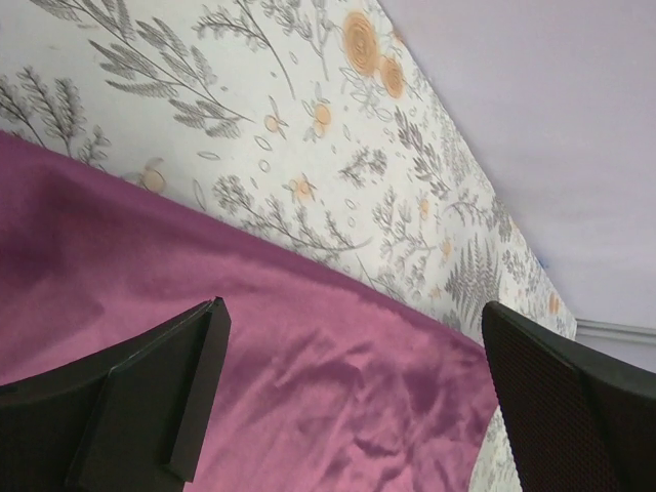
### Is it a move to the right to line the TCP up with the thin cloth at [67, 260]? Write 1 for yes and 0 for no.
0

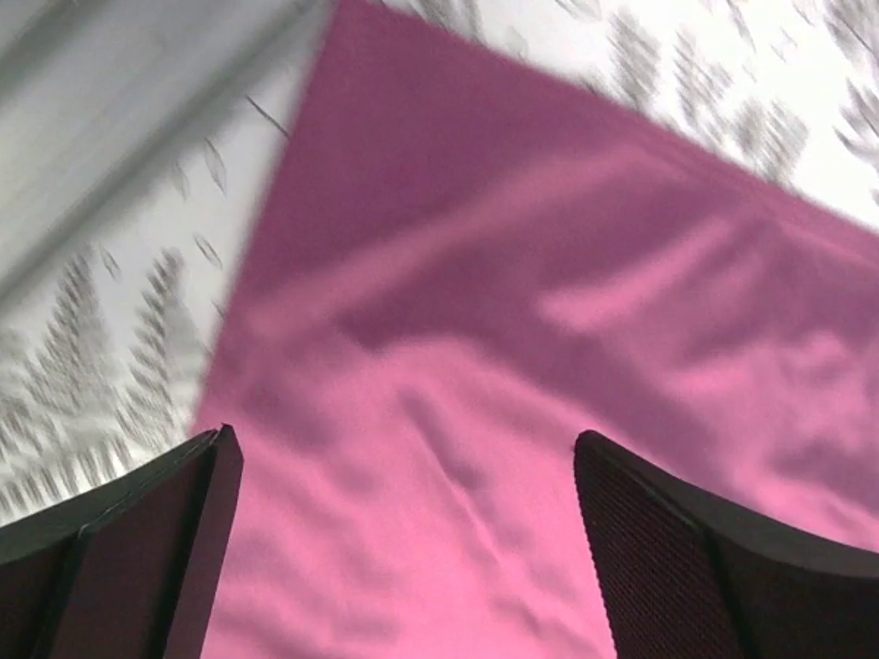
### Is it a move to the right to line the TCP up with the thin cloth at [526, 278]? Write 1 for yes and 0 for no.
1

